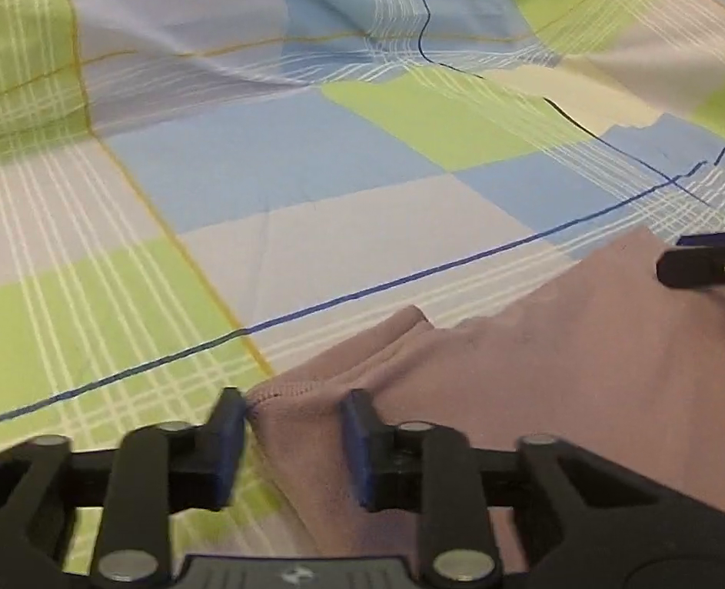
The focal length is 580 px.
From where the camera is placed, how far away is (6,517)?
6.1 centimetres

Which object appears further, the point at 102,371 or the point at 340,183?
the point at 340,183

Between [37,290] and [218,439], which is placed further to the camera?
[37,290]

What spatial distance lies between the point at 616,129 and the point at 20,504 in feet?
1.611

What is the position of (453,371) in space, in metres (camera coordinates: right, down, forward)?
(0.030, 0.025, 0.185)

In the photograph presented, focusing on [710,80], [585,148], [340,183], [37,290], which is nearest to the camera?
[37,290]

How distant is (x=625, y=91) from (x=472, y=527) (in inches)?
22.34

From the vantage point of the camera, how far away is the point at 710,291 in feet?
0.841

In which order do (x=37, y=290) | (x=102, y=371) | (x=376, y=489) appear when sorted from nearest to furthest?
(x=376, y=489)
(x=102, y=371)
(x=37, y=290)

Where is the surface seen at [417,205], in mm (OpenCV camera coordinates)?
(30, -48, 308)

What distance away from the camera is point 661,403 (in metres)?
0.190

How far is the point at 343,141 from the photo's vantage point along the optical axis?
0.355 metres

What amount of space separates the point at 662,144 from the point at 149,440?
18.67 inches

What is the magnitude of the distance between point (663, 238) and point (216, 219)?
0.261m

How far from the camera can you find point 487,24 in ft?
1.849

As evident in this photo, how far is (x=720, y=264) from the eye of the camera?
9.38 inches

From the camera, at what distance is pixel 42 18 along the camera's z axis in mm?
265

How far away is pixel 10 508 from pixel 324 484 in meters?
0.101

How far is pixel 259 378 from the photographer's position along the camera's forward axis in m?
0.198

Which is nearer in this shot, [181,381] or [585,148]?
[181,381]

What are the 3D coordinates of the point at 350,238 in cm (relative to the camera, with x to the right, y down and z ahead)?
(-0.5, -2.7, 27.5)

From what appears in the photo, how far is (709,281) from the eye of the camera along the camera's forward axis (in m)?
0.245

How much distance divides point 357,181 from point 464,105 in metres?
0.165
